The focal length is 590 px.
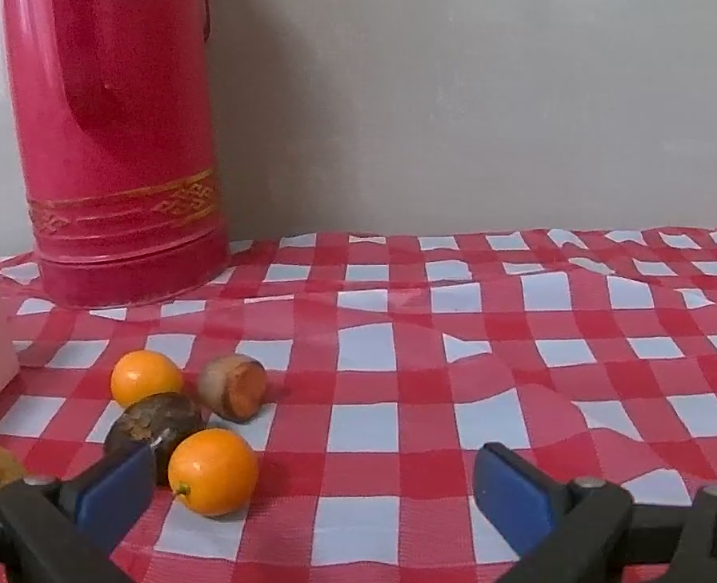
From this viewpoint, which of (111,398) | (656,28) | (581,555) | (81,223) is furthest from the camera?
(656,28)

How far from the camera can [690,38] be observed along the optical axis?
0.45 m

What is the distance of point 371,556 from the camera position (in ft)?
0.62

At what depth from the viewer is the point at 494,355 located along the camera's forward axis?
30.3 cm

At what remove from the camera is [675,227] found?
0.50 metres

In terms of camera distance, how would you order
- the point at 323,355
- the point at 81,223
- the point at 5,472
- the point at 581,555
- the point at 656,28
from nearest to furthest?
the point at 581,555 → the point at 5,472 → the point at 323,355 → the point at 81,223 → the point at 656,28

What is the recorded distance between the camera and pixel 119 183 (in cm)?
35.7

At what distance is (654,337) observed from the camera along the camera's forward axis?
31.9 cm

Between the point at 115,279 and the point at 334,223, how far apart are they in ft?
0.69

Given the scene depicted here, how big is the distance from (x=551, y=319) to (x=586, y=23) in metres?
0.28

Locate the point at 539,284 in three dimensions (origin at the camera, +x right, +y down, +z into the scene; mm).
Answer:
(112, -5, 358)

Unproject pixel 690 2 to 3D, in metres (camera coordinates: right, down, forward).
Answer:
(0.306, -0.262, 0.435)

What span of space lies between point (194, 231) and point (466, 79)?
255 millimetres

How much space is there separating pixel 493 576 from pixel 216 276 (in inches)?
12.17

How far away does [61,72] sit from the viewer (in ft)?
0.96

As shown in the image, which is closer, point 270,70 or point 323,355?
point 323,355

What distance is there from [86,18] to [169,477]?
251 mm

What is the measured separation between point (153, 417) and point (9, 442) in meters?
0.09

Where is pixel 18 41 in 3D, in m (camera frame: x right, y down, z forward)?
(-0.221, -0.168, 0.322)

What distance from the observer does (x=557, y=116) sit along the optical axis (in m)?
0.48

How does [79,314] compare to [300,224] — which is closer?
[79,314]

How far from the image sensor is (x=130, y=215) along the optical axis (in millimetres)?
366

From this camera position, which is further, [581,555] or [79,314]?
[79,314]
